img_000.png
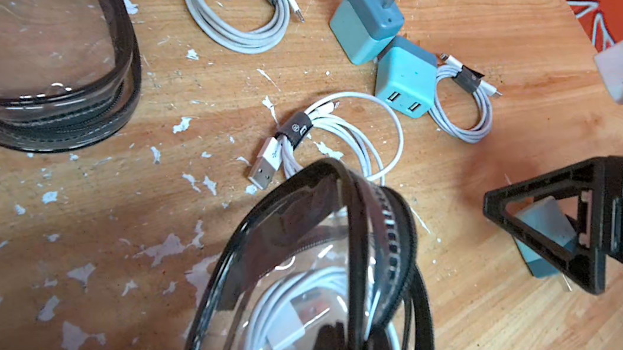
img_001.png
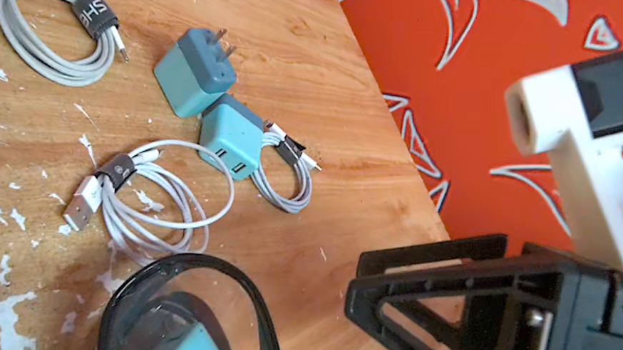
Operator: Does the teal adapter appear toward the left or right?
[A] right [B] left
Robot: B
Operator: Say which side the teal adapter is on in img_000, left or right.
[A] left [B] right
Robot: B
